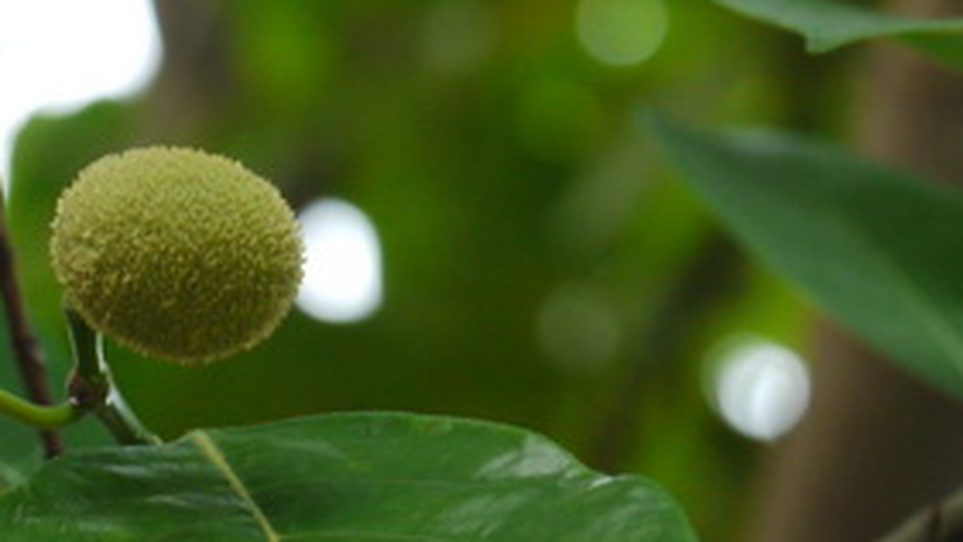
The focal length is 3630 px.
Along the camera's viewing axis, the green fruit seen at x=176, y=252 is 46.3 centimetres out.
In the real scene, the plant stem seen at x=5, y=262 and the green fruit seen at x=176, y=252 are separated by 3.2 centimetres, point to point.
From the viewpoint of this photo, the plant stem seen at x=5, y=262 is 48.5 centimetres away.
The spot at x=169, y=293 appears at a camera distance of 46.5 centimetres.
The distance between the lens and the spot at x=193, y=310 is 46.7 centimetres.
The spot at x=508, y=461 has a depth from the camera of 44.3 centimetres.
